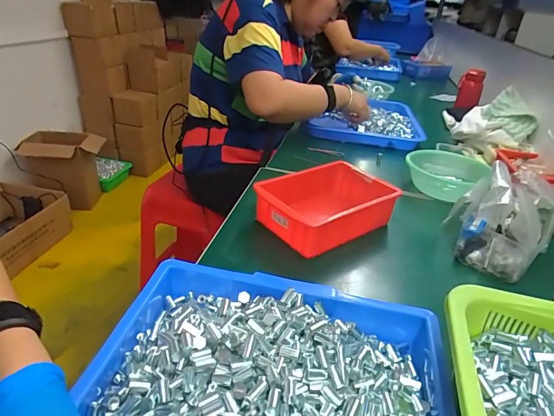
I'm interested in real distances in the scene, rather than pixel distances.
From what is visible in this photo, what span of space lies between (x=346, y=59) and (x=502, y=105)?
1.109 metres

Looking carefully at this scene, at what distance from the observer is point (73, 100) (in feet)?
7.900

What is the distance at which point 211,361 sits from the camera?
30.9 cm

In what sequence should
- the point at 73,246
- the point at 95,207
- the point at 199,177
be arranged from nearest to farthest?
1. the point at 199,177
2. the point at 73,246
3. the point at 95,207

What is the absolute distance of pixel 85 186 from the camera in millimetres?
2022

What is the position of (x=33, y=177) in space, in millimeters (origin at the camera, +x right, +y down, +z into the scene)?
(-1187, -151, 1847)

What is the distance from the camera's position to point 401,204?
665 millimetres

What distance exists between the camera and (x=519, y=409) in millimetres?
275

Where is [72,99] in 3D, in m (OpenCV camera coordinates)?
(-1.289, -0.683, 2.389)

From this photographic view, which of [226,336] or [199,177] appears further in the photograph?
[199,177]

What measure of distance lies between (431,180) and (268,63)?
1.428ft

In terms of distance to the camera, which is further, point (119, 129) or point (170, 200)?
point (119, 129)

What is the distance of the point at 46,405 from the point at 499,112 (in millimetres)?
1019

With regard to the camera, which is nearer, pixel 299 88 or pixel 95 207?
pixel 299 88

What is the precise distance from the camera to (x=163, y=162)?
2456 millimetres

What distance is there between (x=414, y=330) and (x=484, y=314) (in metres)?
0.070

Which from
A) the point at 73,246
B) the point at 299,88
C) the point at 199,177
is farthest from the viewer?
the point at 73,246

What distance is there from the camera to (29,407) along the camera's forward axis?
0.216m

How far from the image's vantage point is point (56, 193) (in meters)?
1.848

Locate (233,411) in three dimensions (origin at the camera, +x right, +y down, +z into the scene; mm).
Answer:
(-32, 150, 279)

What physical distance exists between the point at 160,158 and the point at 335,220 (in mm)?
2160

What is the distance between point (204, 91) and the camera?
1.010 meters

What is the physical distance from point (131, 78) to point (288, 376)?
2.600 metres
